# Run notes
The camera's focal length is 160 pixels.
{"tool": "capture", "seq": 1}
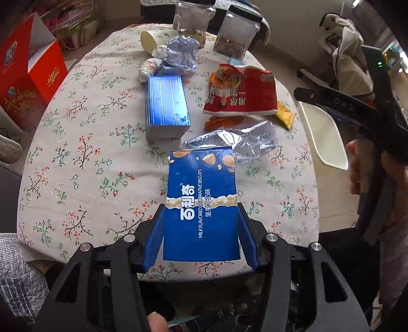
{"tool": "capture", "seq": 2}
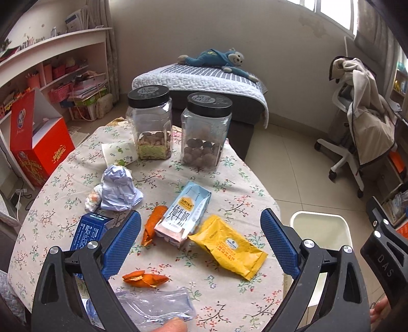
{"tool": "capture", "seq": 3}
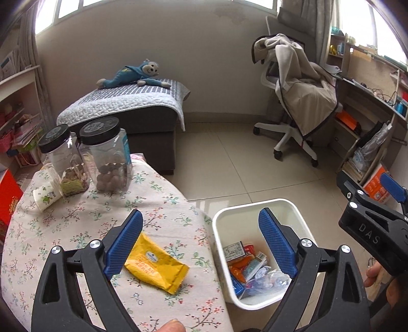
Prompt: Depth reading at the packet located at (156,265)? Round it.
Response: 22 cm

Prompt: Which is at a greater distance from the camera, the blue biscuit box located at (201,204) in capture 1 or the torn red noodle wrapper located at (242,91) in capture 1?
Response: the torn red noodle wrapper

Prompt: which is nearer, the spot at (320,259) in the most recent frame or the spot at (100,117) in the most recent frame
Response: the spot at (320,259) in the most recent frame

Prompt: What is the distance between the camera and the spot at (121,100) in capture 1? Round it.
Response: 26 cm

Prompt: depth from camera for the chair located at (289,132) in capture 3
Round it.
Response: 100 cm

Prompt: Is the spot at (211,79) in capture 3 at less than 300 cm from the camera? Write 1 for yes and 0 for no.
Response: 1

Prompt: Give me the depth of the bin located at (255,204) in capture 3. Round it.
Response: 35 cm

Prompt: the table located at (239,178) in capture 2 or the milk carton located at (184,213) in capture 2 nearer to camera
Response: the milk carton

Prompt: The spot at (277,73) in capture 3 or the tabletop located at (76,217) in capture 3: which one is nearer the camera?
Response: the tabletop located at (76,217) in capture 3

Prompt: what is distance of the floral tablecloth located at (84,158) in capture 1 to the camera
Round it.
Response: 21 cm

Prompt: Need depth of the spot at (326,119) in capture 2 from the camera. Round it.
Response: 100 cm

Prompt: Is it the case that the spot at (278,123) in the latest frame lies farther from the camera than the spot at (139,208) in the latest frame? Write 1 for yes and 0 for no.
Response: 1

